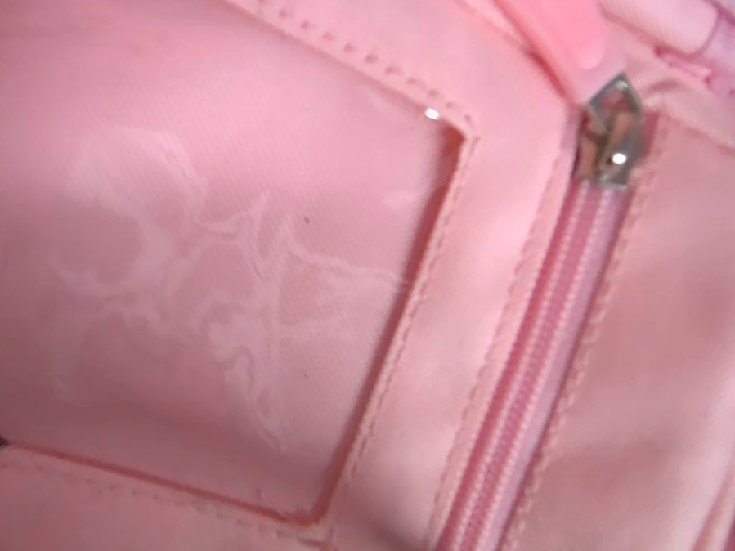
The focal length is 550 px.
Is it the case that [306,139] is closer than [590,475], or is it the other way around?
[306,139]

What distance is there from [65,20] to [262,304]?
50mm

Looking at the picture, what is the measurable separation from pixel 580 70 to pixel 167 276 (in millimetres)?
77

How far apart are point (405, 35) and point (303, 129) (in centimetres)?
2.1

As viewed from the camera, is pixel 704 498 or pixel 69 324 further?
pixel 704 498

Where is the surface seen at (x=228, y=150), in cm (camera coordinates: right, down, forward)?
(-2.3, -1.8, 8.7)

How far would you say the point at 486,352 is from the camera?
10.5cm

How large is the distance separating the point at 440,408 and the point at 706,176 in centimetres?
6.3

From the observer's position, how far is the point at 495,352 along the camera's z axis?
4.14 inches

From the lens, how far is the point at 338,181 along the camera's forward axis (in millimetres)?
93

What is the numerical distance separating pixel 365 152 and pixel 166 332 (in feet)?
0.14

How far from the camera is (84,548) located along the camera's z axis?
0.08m

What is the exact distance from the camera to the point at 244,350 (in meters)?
0.09

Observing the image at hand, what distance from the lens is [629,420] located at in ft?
0.37

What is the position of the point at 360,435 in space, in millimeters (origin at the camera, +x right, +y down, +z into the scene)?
(-2, 27, 100)

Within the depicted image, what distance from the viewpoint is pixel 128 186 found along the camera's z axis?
8.1cm

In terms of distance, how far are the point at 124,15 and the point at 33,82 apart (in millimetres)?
17

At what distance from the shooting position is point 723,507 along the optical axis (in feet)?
0.38

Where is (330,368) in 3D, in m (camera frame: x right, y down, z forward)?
(-0.007, 0.015, 0.097)

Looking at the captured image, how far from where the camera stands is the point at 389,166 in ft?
0.31

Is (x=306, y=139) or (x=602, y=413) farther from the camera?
(x=602, y=413)
